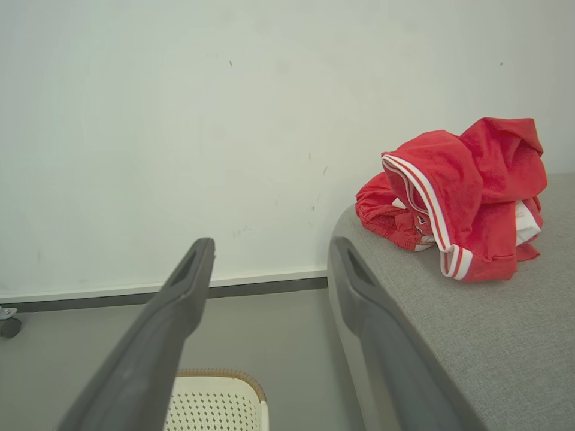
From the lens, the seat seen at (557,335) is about 23.3 cm away.
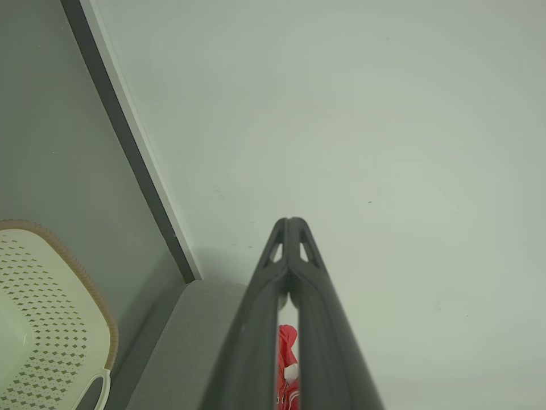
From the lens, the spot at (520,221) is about 56.4 cm away.
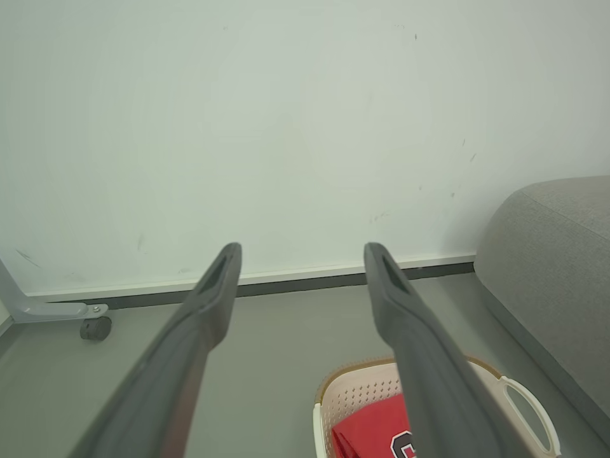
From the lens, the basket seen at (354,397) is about 48.2 cm away.
